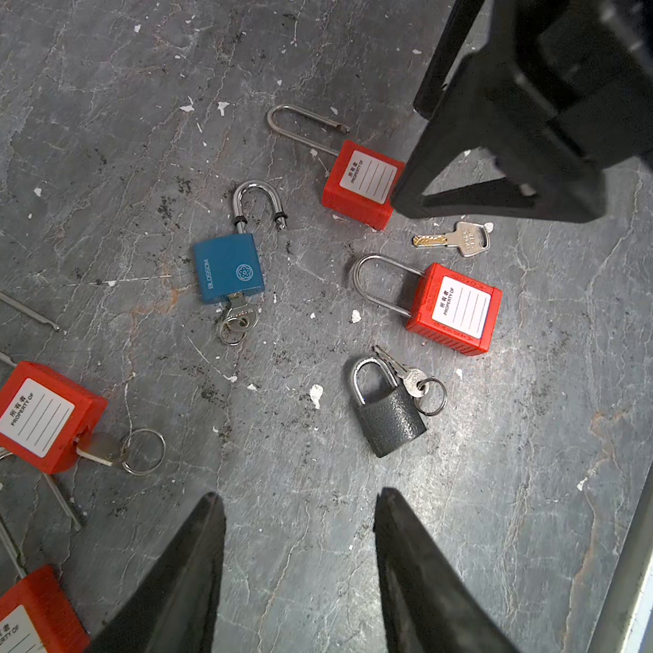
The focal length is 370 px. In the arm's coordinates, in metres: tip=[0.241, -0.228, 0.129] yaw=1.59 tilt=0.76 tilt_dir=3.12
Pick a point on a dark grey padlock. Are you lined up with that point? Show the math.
Dark grey padlock: at (393, 425)
Spot straight below the gripper: (287, 470)
Error right in the image ≈ 0.058 m
Error up in the image ≈ 0.023 m
Image right, in the arm's axes = (cos(yaw), sin(yaw)) = (cos(1.59), sin(1.59)) = (-0.019, 1.000)
Image up, in the arm's axes = (-sin(yaw), cos(yaw)) = (-1.000, -0.019)
Move = error right × image right + error up × image up = 0.058 × (-0.019, 1.000) + 0.023 × (-1.000, -0.019) = (-0.024, 0.058) m
New position = tip + move = (0.241, -0.228) + (-0.024, 0.058) = (0.217, -0.170) m
Distance to move = √((-0.024)² + 0.058²) = 0.063 m
Lined up (within 0.02 m)? 0.063 ≥ 0.02, so no
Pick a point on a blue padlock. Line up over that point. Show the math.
Blue padlock: at (230, 273)
Spot straight below the gripper: (287, 470)
Error right in the image ≈ -0.035 m
Error up in the image ≈ 0.104 m
Image right, in the arm's axes = (cos(yaw), sin(yaw)) = (cos(1.59), sin(1.59)) = (-0.019, 1.000)
Image up, in the arm's axes = (-sin(yaw), cos(yaw)) = (-1.000, -0.019)
Move = error right × image right + error up × image up = -0.035 × (-0.019, 1.000) + 0.104 × (-1.000, -0.019) = (-0.103, -0.037) m
New position = tip + move = (0.241, -0.228) + (-0.103, -0.037) = (0.138, -0.265) m
Distance to move = √((-0.103)² + (-0.037)²) = 0.109 m
Lined up already (within 0.02 m)? 0.109 ≥ 0.02, so no
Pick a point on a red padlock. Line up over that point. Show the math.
Red padlock: at (451, 316)
Spot straight below the gripper: (287, 470)
Error right in the image ≈ 0.096 m
Error up in the image ≈ 0.079 m
Image right, in the arm's axes = (cos(yaw), sin(yaw)) = (cos(1.59), sin(1.59)) = (-0.019, 1.000)
Image up, in the arm's axes = (-sin(yaw), cos(yaw)) = (-1.000, -0.019)
Move = error right × image right + error up × image up = 0.096 × (-0.019, 1.000) + 0.079 × (-1.000, -0.019) = (-0.081, 0.094) m
New position = tip + move = (0.241, -0.228) + (-0.081, 0.094) = (0.160, -0.134) m
Distance to move = √((-0.081)² + 0.094²) = 0.124 m
Lined up already (within 0.02 m)? 0.124 ≥ 0.02, so no
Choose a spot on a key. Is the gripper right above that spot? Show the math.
Key: at (469, 236)
Spot straight below the gripper: (287, 470)
Error right in the image ≈ 0.123 m
Error up in the image ≈ 0.137 m
Image right, in the arm's axes = (cos(yaw), sin(yaw)) = (cos(1.59), sin(1.59)) = (-0.019, 1.000)
Image up, in the arm's axes = (-sin(yaw), cos(yaw)) = (-1.000, -0.019)
Move = error right × image right + error up × image up = 0.123 × (-0.019, 1.000) + 0.137 × (-1.000, -0.019) = (-0.139, 0.120) m
New position = tip + move = (0.241, -0.228) + (-0.139, 0.120) = (0.102, -0.108) m
Distance to move = √((-0.139)² + 0.120²) = 0.184 m
Lined up (within 0.02 m)? 0.184 ≥ 0.02, so no
